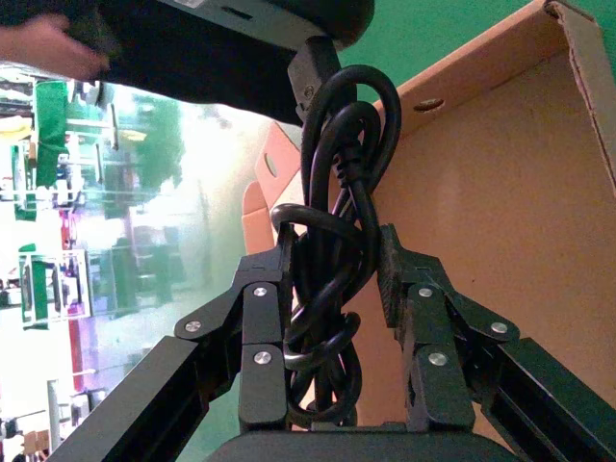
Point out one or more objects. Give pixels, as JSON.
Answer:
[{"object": "power cord", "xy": [338, 164]}]

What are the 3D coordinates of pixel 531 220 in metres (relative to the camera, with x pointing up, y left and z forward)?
(0.006, -0.123, 0.229)

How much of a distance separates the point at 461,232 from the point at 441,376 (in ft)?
0.628

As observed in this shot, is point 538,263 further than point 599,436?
Yes

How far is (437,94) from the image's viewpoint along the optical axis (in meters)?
0.240

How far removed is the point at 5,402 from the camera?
335.0 centimetres

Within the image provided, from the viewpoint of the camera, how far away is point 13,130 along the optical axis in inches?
145.49

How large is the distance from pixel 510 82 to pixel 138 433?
0.246m

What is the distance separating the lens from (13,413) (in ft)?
11.039

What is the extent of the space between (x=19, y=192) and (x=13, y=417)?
1900mm

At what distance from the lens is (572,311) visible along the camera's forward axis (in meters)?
0.214

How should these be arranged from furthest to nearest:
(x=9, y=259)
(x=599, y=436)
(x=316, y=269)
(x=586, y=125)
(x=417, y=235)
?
(x=9, y=259)
(x=417, y=235)
(x=586, y=125)
(x=316, y=269)
(x=599, y=436)

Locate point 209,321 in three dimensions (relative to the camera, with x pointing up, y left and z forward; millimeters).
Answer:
(-24, 26, 110)

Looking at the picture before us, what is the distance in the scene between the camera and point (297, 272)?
0.160 meters

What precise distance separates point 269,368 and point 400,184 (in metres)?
0.233

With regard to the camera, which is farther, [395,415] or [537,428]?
[395,415]

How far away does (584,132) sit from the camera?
0.206m

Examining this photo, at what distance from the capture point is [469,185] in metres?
0.258
